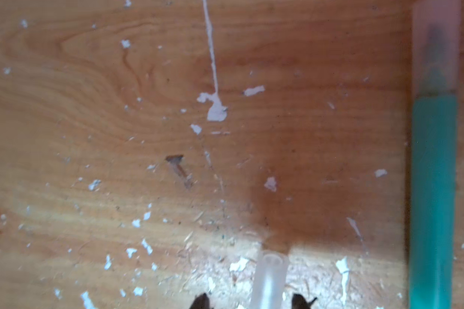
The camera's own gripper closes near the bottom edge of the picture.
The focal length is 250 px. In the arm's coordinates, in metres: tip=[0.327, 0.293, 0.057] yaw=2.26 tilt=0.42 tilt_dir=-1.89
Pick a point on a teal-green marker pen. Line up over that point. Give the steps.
Teal-green marker pen: pixel (431, 211)
Going straight down, the gripper lands at: (262, 262)
Offset right in the picture ≈ 0.072 m
Offset up in the picture ≈ 0.032 m
Picture right, in the arm's axes = (cos(yaw), sin(yaw)) = (cos(2.26), sin(2.26)) = (-0.636, 0.772)
Picture up, in the arm's axes = (-sin(yaw), cos(yaw)) = (-0.772, -0.636)
Move = offset right × picture right + offset up × picture up = 0.072 × (-0.636, 0.772) + 0.032 × (-0.772, -0.636) = (-0.070, 0.035) m
Target = tip + move = (0.327, 0.293) + (-0.070, 0.035) = (0.257, 0.328) m
Distance to move = √((-0.070)² + 0.035²) = 0.078 m
Already lined up (within 0.02 m)? 0.078 ≥ 0.02, so no
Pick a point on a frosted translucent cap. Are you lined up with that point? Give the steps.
Frosted translucent cap: pixel (437, 41)
Going straight down, the gripper lands at: (262, 262)
Offset right in the picture ≈ 0.068 m
Offset up in the picture ≈ 0.094 m
Picture right, in the arm's axes = (cos(yaw), sin(yaw)) = (cos(2.26), sin(2.26)) = (-0.636, 0.772)
Picture up, in the arm's axes = (-sin(yaw), cos(yaw)) = (-0.772, -0.636)
Move = offset right × picture right + offset up × picture up = 0.068 × (-0.636, 0.772) + 0.094 × (-0.772, -0.636) = (-0.116, -0.007) m
Target = tip + move = (0.327, 0.293) + (-0.116, -0.007) = (0.211, 0.286) m
Distance to move = √((-0.116)² + (-0.007)²) = 0.116 m
Lined up (within 0.02 m)? 0.116 ≥ 0.02, so no
